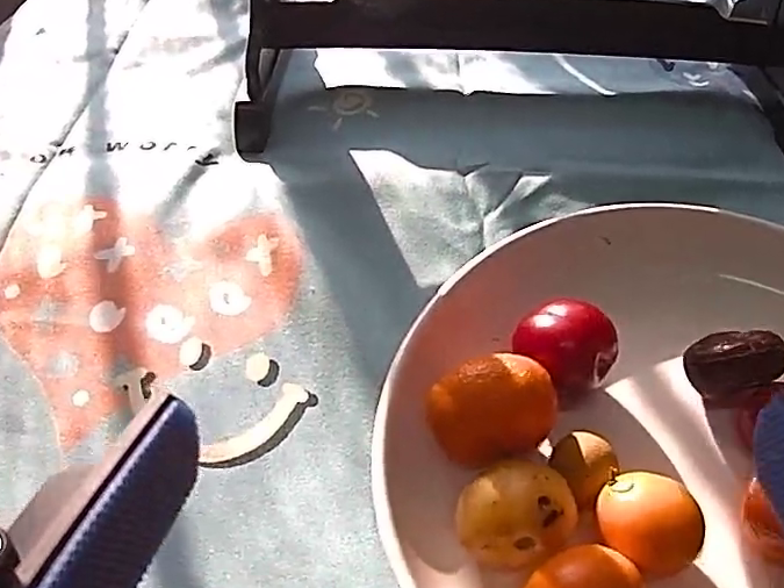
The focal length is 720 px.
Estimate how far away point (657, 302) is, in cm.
31.6
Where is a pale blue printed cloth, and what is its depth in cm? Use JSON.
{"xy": [64, 228], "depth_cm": 31.5}
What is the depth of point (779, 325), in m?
0.308
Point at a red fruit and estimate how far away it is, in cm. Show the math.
Position in the image: (567, 338)
Edges: (536, 311), (605, 375)
Size in pixels = sqrt((605 - 536)**2 + (375 - 311)**2) = 94 px
True size ~ 3.7 cm
Depth = focal length * true size / size in pixels = 720 * 3.7 / 94 = 28.3 cm
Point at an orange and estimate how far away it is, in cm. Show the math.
Position in the image: (496, 406)
Edges: (430, 426), (555, 389)
Size in pixels = sqrt((555 - 430)**2 + (426 - 389)**2) = 130 px
True size ~ 4.4 cm
Depth = focal length * true size / size in pixels = 720 * 4.4 / 130 = 24.4 cm
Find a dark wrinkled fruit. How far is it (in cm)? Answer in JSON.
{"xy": [721, 364], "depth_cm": 26.3}
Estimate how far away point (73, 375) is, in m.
0.259
